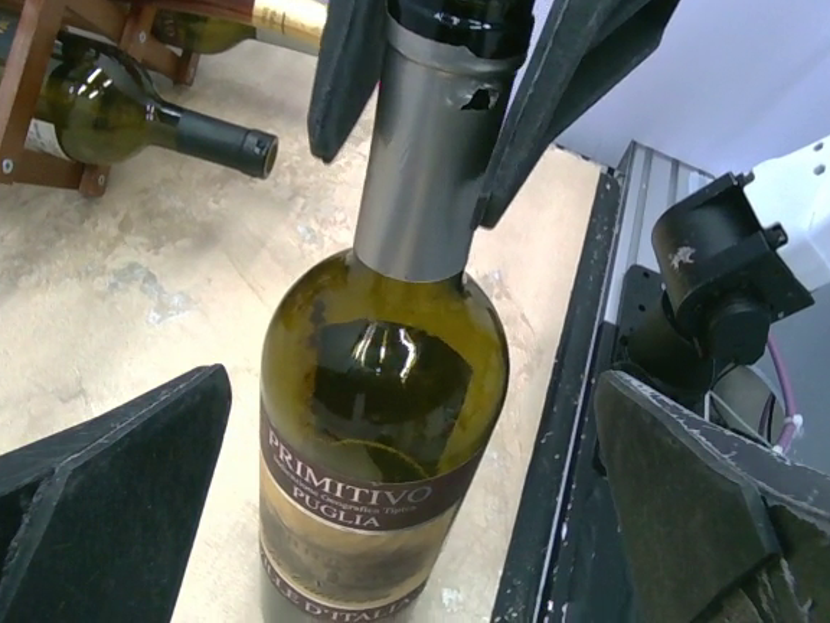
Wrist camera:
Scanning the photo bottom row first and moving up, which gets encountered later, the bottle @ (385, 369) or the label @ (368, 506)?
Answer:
The bottle.
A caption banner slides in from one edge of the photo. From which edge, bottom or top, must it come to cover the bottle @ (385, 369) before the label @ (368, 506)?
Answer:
Top.
